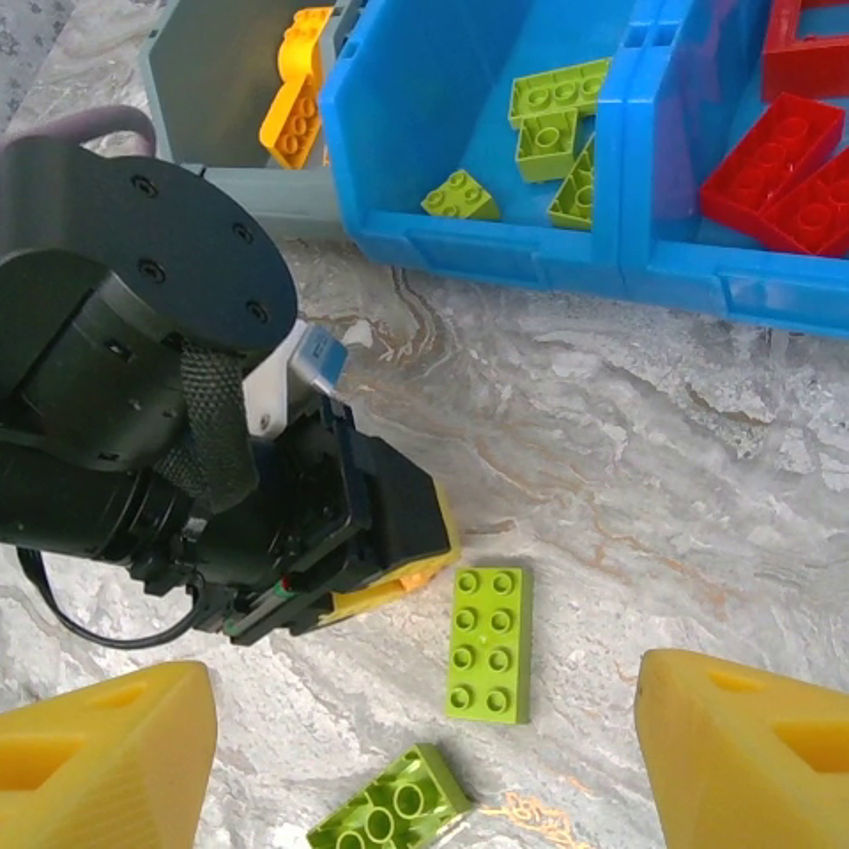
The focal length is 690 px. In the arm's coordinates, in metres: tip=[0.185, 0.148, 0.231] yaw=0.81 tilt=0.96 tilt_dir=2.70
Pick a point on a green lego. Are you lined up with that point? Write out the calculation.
Green lego: pixel (400, 812)
Spot straight below the gripper: (648, 730)
Offset right in the image ≈ -0.099 m
Offset up in the image ≈ -0.029 m
Image right, in the arm's axes = (cos(yaw), sin(yaw)) = (cos(0.81), sin(0.81)) = (0.689, 0.724)
Image up, in the arm's axes = (-sin(yaw), cos(yaw)) = (-0.724, 0.689)
Move = offset right × image right + offset up × image up = -0.099 × (0.689, 0.724) + (-0.029) × (-0.724, 0.689) = (-0.047, -0.092) m
Target = tip + move = (0.185, 0.148) + (-0.047, -0.092) = (0.138, 0.056) m
Length of the move = √((-0.047)² + (-0.092)²) = 0.103 m
Lined up (within 0.02 m)? 0.103 ≥ 0.02, so no
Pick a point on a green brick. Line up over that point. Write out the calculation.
Green brick: pixel (490, 644)
Spot straight below the gripper: (648, 730)
Offset right in the image ≈ -0.058 m
Offset up in the image ≈ 0.035 m
Image right, in the arm's axes = (cos(yaw), sin(yaw)) = (cos(0.81), sin(0.81)) = (0.689, 0.724)
Image up, in the arm's axes = (-sin(yaw), cos(yaw)) = (-0.724, 0.689)
Move = offset right × image right + offset up × image up = -0.058 × (0.689, 0.724) + 0.035 × (-0.724, 0.689) = (-0.065, -0.018) m
Target = tip + move = (0.185, 0.148) + (-0.065, -0.018) = (0.120, 0.130) m
Length of the move = √((-0.065)² + (-0.018)²) = 0.067 m
Lined up already (within 0.02 m)? 0.067 ≥ 0.02, so no
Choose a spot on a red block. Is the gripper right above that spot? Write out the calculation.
Red block: pixel (825, 216)
Spot straight below the gripper: (648, 730)
Offset right in the image ≈ 0.110 m
Offset up in the image ≈ 0.202 m
Image right, in the arm's axes = (cos(yaw), sin(yaw)) = (cos(0.81), sin(0.81)) = (0.689, 0.724)
Image up, in the arm's axes = (-sin(yaw), cos(yaw)) = (-0.724, 0.689)
Move = offset right × image right + offset up × image up = 0.110 × (0.689, 0.724) + 0.202 × (-0.724, 0.689) = (-0.070, 0.219) m
Target = tip + move = (0.185, 0.148) + (-0.070, 0.219) = (0.115, 0.367) m
Length of the move = √((-0.070)² + 0.219²) = 0.230 m
Lined up (within 0.02 m)? 0.230 ≥ 0.02, so no
